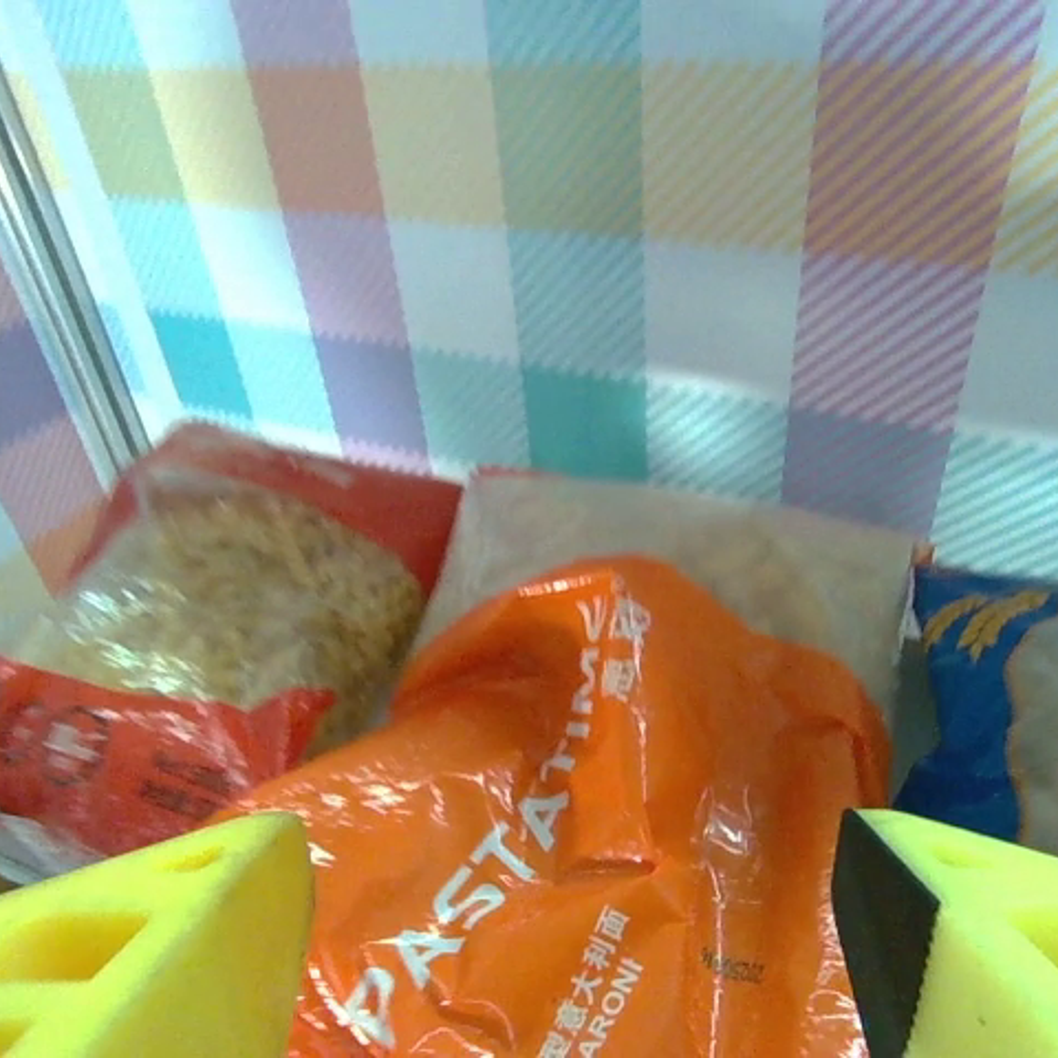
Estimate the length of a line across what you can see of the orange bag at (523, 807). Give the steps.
Actual size ≈ 15.2 cm
Endpoints: (239, 807), (845, 807)
Apparent size = 845 - 239 = 606 px
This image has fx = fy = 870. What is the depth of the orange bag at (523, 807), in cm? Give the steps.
Depth = focal length * actual size / apparent size = 870 * 15.2 / 606 = 21.8 cm
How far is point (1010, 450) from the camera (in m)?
0.448
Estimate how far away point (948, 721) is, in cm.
24.5
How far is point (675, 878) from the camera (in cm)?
19.3
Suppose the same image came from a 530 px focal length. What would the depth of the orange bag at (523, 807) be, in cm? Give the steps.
Depth = focal length * actual size / apparent size = 530 * 15.2 / 606 = 13.3 cm
